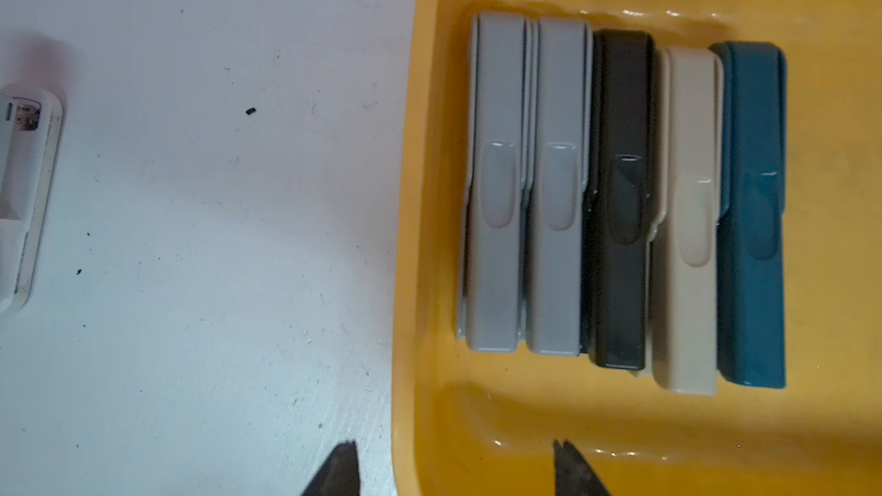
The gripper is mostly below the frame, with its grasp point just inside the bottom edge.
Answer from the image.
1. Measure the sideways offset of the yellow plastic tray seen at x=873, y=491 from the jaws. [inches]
right 7.7 inches
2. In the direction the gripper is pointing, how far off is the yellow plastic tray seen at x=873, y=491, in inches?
2.5 inches
